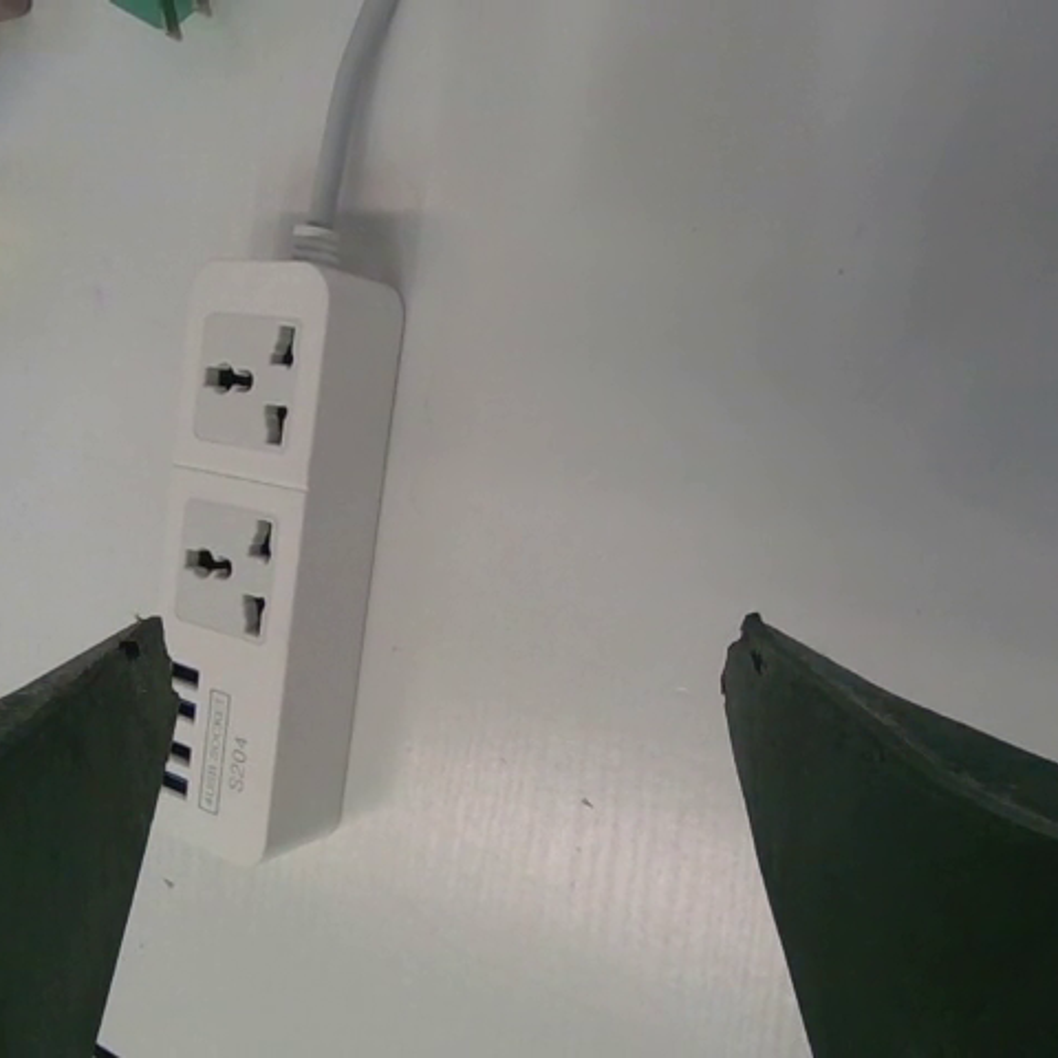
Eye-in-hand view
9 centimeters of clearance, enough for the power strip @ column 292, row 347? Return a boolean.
True

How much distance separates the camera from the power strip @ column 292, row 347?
24.5 centimeters.

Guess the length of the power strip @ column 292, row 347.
15.6 centimeters.

